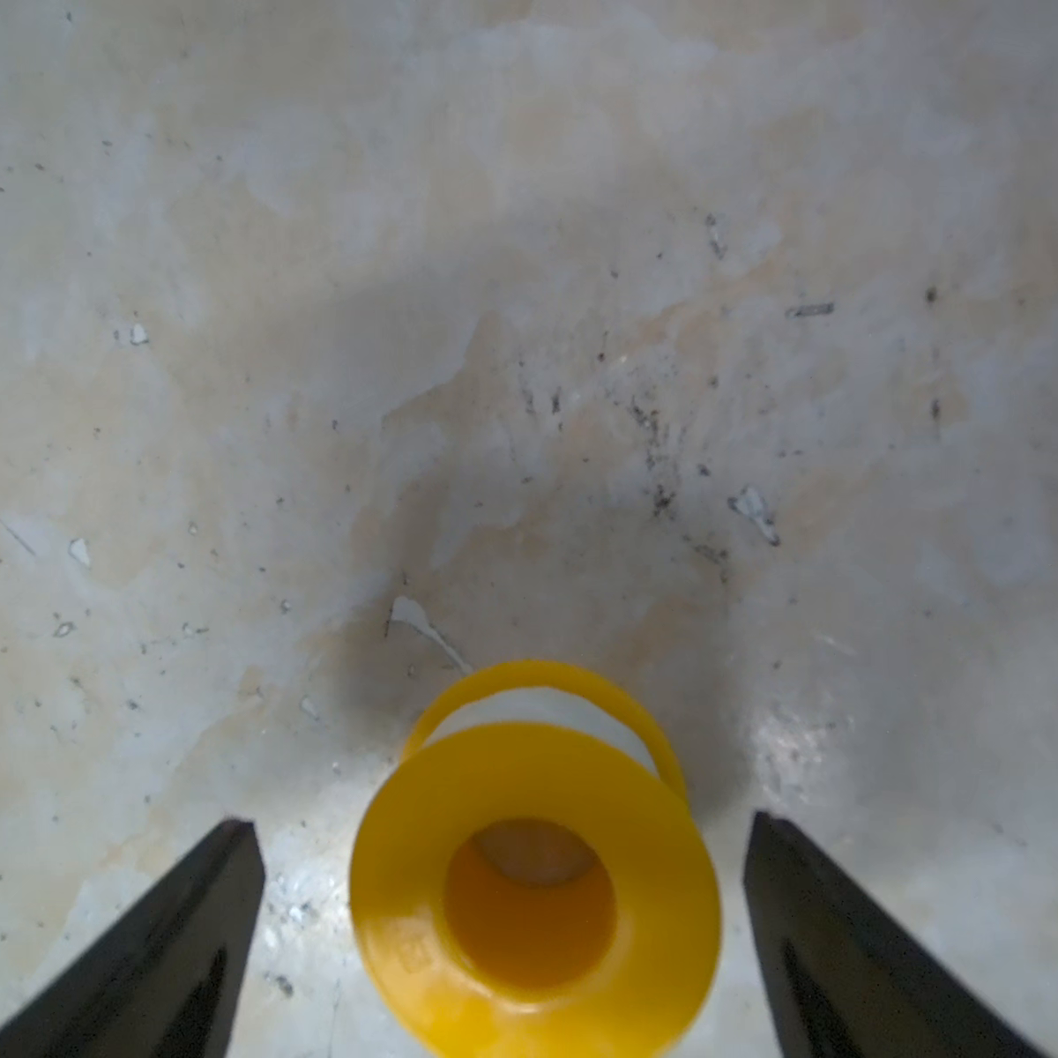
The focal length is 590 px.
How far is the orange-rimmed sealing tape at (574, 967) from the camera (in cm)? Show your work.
Actual size ≈ 5.4 cm
Edge pixels: (353, 859), (709, 859)
Size in the image = 709 - 353 = 356 px
Distance from the camera = focal length · actual size / size in the image = 590 · 5.4 / 356 = 8.9 cm
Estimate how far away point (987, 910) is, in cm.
10.7
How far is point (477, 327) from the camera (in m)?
0.110
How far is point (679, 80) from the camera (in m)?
0.103
